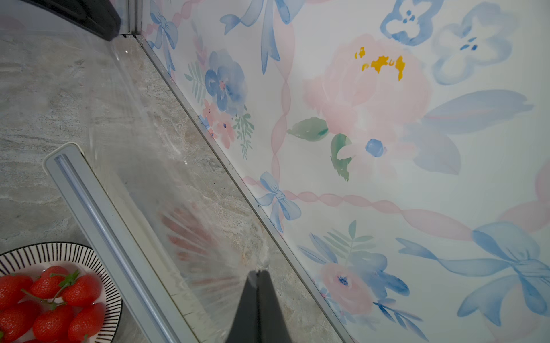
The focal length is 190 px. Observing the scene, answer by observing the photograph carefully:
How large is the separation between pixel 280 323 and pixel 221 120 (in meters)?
0.533

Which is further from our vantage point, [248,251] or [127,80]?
[127,80]

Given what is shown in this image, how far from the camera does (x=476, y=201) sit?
27.2cm

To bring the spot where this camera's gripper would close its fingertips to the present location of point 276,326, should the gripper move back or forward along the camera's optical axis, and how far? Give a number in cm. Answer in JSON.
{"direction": "back", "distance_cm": 3.4}

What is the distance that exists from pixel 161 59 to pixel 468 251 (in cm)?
85.0

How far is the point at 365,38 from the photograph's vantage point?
0.931 ft

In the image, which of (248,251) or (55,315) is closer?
(55,315)

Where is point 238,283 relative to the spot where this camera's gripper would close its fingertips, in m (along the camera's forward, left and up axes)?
(0.344, 0.057, -0.188)

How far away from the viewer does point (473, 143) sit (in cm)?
25.4

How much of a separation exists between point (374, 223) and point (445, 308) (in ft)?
0.600

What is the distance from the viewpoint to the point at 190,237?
43.1cm

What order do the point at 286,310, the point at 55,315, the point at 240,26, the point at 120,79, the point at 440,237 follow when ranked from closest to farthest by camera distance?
the point at 55,315 < the point at 440,237 < the point at 240,26 < the point at 286,310 < the point at 120,79

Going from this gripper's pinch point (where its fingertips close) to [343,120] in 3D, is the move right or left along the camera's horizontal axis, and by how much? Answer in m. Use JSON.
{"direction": "right", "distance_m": 0.143}

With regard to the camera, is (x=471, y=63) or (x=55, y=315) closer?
(x=471, y=63)

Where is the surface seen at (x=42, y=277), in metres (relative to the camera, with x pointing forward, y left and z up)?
(0.273, 0.313, -0.141)

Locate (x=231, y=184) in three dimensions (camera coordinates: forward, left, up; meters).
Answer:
(0.538, 0.091, -0.034)

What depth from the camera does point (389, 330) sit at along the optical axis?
1.480ft

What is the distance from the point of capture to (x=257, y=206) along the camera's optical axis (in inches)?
22.33

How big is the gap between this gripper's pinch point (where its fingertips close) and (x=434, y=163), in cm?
32.5

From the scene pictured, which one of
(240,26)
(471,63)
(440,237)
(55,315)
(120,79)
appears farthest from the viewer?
(120,79)

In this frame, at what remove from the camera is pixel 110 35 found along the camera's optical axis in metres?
0.117

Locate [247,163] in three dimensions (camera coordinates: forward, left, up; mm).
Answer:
(547, 45, 21)

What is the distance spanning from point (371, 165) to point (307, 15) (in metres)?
0.263

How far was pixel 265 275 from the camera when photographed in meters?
0.086

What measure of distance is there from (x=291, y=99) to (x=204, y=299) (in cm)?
42.1

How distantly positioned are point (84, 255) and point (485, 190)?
605 mm

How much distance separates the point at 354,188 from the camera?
0.379 meters
